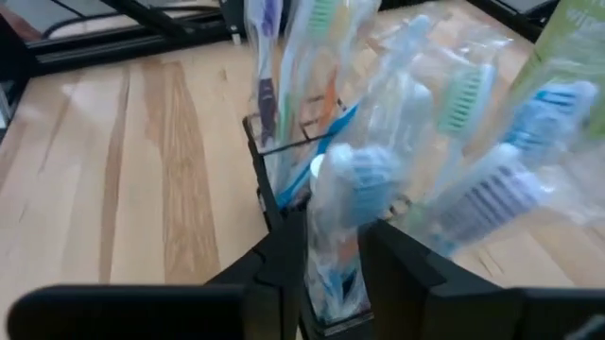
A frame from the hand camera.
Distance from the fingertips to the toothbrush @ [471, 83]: 77 millimeters.
